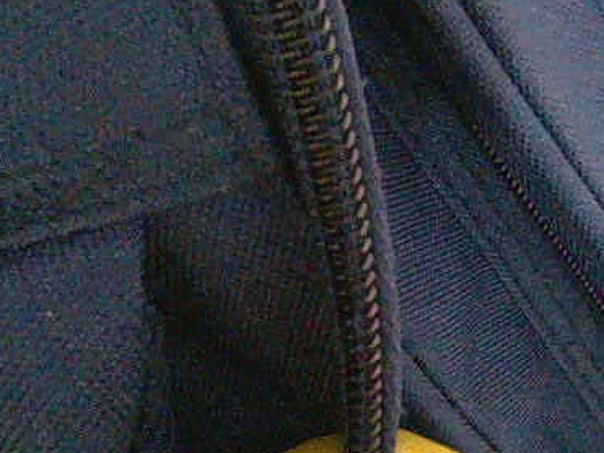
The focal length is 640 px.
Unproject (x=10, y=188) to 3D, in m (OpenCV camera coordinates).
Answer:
(-0.029, -0.004, 0.068)

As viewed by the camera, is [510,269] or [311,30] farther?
[510,269]

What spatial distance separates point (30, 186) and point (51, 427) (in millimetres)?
27

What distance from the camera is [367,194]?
0.067 meters

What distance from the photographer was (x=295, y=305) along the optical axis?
0.081 m

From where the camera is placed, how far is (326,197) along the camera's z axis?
6.7 centimetres

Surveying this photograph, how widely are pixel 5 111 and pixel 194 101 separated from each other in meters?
0.019

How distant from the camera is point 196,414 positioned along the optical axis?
0.286 feet

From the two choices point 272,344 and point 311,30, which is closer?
point 311,30

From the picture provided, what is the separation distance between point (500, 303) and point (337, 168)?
0.048 m

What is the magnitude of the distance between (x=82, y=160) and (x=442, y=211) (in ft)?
0.165

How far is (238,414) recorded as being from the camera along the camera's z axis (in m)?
0.088

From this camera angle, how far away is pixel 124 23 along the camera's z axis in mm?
67

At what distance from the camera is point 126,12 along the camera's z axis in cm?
6.7

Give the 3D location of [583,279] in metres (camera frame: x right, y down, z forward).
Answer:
(0.045, 0.009, 0.099)

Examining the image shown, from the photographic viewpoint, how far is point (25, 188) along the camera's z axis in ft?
0.225

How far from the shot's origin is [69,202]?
2.77 inches

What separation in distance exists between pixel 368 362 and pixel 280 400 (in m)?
0.024

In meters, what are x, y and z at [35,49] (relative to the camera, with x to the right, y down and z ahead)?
(-0.026, -0.018, 0.067)

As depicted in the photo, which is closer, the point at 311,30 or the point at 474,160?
the point at 311,30
